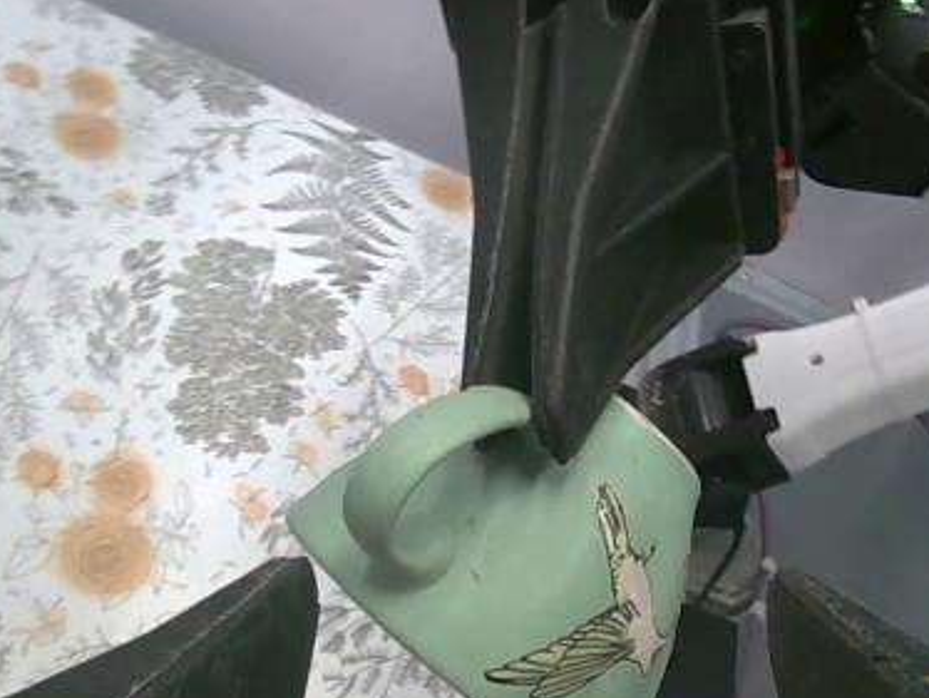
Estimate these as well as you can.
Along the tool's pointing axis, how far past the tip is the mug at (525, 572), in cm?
1.2 centimetres.
